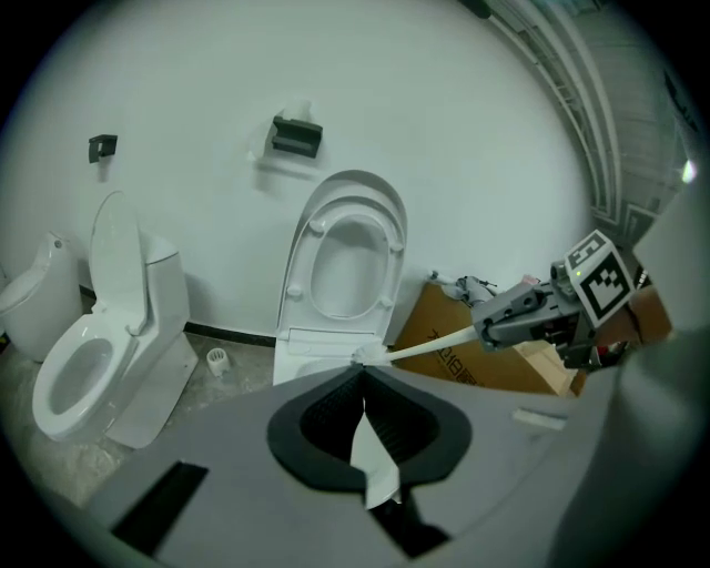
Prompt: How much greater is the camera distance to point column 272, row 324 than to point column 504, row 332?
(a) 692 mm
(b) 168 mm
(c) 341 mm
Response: a

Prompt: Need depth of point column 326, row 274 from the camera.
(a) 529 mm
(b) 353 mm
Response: a

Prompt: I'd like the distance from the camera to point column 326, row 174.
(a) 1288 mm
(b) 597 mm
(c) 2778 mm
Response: b

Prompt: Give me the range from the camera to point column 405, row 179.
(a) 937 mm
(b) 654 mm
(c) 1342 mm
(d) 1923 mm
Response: b

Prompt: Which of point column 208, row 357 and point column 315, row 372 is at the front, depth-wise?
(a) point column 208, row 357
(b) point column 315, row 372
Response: b

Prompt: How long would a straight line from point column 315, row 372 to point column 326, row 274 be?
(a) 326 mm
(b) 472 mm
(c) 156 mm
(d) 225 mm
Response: a

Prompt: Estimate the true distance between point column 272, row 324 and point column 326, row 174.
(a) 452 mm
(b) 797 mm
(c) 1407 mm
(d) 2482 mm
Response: b

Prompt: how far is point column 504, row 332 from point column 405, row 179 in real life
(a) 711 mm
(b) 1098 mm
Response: a

